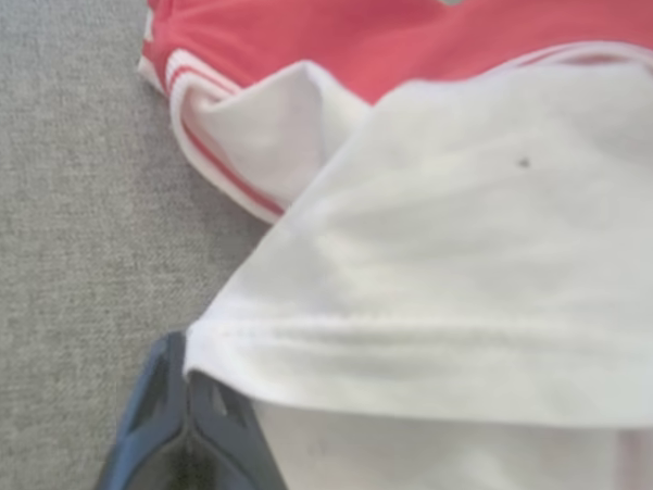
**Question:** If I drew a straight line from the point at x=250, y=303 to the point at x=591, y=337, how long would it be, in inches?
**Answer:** About 2.1 in.

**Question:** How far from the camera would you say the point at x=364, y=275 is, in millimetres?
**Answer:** About 89 mm.

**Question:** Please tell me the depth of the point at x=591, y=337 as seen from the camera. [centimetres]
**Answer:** About 9.6 cm.

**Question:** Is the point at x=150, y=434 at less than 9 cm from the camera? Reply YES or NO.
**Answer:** YES.

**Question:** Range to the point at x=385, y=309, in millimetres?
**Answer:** About 88 mm.

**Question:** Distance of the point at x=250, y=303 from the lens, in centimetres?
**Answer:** About 9.2 cm.

